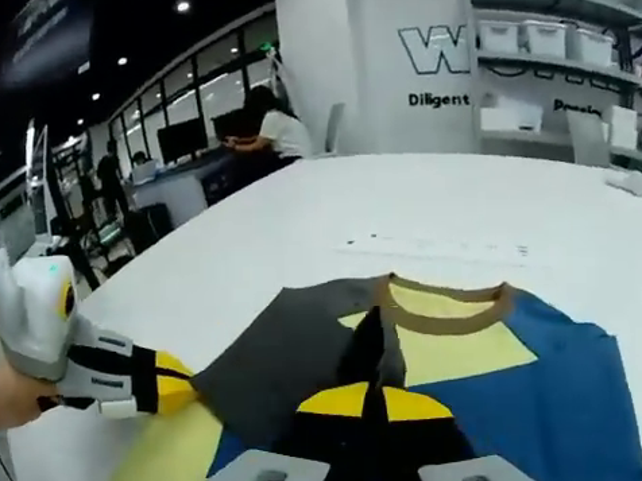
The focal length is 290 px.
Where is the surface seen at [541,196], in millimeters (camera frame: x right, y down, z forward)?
(411, -92, 416)

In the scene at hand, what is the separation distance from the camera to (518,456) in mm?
100

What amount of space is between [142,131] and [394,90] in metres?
4.770

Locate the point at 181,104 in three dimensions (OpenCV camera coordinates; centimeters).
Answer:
(-233.0, -217.0, 382.5)

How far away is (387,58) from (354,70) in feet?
1.217

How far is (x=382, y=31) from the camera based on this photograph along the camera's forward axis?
1.990 m

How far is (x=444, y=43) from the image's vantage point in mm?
1820

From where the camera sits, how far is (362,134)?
95.51 inches

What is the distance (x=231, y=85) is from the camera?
10.995ft

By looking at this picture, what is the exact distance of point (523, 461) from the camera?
0.095 m

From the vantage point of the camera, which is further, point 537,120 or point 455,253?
point 537,120

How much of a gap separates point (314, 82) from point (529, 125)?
175.0 cm

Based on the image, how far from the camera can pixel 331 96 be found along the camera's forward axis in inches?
86.22

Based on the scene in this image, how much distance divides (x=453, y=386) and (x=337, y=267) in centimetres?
20.4

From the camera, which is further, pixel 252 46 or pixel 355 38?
pixel 252 46

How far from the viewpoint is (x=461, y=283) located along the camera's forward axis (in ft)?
0.867

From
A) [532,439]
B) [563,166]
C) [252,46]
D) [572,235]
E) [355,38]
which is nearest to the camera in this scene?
[532,439]

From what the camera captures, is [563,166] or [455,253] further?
[563,166]

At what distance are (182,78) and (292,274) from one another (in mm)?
4714

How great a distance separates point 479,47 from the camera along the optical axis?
136.3 centimetres

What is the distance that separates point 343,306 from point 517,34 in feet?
6.724

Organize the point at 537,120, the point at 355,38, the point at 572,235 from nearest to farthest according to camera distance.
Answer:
the point at 572,235
the point at 537,120
the point at 355,38

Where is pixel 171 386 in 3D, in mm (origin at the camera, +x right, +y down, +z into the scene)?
(-123, 110, 182)
